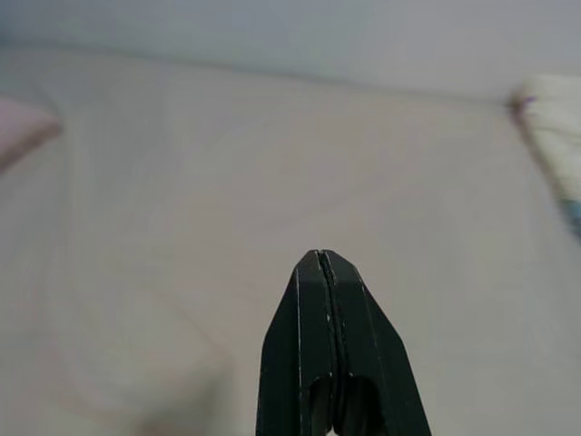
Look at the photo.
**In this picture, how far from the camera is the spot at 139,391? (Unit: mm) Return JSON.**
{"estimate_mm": 357}

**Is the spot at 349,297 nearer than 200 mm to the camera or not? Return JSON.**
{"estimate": true}

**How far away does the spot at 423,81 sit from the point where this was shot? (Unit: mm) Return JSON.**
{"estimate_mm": 825}

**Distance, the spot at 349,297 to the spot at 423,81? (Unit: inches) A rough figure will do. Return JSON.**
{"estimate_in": 34}

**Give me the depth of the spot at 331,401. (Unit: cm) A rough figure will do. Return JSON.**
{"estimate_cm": 7}

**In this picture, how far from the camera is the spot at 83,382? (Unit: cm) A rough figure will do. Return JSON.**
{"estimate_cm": 36}

